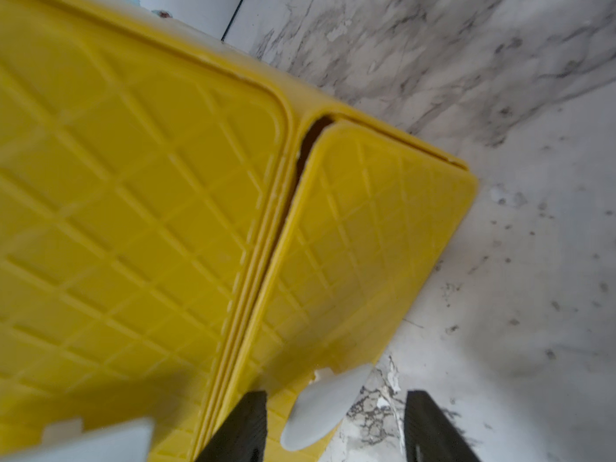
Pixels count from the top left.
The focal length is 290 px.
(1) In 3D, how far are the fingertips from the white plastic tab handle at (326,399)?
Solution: 1.8 centimetres
